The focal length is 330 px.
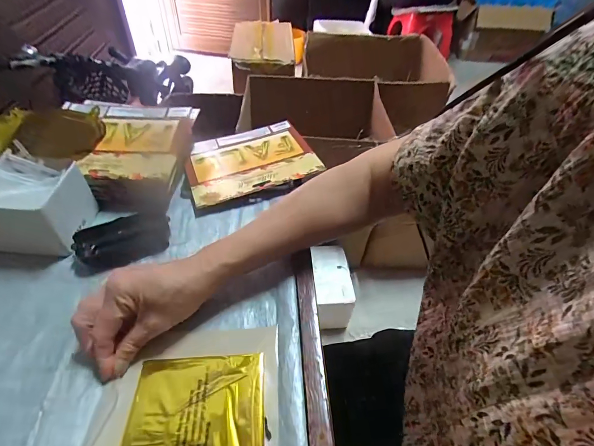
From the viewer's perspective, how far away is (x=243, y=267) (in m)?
0.340

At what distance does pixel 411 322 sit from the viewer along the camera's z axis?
3.813 feet

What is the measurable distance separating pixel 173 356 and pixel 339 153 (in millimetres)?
747

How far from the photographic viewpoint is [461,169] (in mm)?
285

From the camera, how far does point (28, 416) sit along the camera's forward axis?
275mm

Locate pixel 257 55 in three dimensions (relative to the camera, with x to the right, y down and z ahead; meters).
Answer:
(-0.169, -0.681, 1.417)

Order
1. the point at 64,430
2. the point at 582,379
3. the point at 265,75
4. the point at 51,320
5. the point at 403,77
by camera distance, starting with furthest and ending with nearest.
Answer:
1. the point at 403,77
2. the point at 265,75
3. the point at 51,320
4. the point at 64,430
5. the point at 582,379

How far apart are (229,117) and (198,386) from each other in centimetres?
133.8

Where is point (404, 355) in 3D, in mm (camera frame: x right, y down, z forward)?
(165, 206, 509)

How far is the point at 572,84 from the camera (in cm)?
21.9

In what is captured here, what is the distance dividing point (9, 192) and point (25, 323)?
5.79 inches

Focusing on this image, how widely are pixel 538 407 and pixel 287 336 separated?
206 mm

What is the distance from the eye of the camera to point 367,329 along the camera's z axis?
113.2cm

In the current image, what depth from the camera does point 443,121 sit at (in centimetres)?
30.9

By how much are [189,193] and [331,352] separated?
33.0cm

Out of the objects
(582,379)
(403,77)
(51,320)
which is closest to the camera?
(582,379)

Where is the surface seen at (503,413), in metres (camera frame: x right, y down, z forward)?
(0.131, 0.121, 0.210)

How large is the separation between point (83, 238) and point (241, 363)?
254mm

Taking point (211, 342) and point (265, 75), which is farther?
point (265, 75)

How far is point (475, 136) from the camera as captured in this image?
26.9cm

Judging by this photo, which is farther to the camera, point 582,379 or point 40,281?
point 40,281

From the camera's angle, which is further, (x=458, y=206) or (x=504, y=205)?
(x=458, y=206)

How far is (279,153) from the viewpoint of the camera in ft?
1.748
